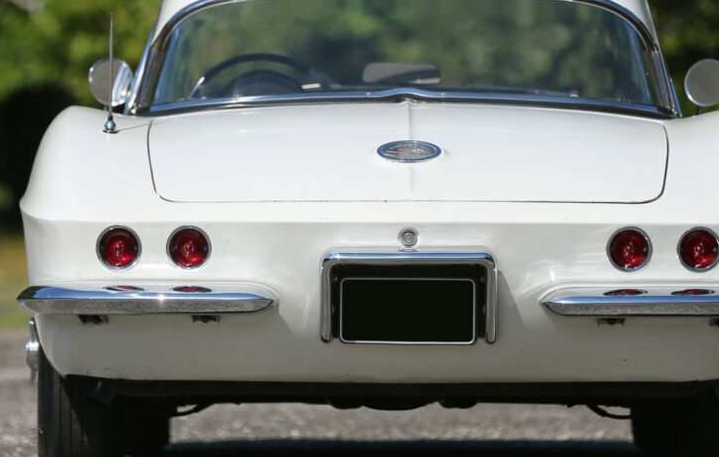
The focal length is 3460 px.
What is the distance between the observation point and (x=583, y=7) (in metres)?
11.5

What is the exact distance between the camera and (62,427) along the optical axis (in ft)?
32.9

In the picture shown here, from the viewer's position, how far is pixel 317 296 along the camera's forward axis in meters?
9.06

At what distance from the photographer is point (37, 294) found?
9.25 meters

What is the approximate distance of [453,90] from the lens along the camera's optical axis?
10807 millimetres

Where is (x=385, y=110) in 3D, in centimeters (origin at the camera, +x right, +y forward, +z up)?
(8, 1009, 35)

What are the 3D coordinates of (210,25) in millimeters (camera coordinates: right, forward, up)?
(-492, 11393, 669)

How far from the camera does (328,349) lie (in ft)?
29.9

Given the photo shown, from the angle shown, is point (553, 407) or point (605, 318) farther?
point (553, 407)

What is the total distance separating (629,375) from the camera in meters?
9.28

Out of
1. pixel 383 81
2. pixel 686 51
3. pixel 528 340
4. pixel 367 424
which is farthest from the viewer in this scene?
pixel 686 51

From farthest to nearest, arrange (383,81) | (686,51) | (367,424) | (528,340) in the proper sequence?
(686,51)
(367,424)
(383,81)
(528,340)

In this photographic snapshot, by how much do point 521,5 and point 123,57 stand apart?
33413 mm

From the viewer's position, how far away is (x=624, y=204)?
30.2 ft

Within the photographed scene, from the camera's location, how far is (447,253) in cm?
903

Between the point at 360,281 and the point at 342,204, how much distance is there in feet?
0.75

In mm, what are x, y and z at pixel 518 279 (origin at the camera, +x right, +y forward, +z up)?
(419, 9090, -133)

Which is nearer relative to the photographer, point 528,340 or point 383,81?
point 528,340

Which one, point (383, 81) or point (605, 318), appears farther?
point (383, 81)

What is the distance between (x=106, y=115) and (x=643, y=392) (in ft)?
6.05

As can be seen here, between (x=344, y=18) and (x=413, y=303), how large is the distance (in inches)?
1309

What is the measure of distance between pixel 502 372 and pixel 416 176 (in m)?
0.58

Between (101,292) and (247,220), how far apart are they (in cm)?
43
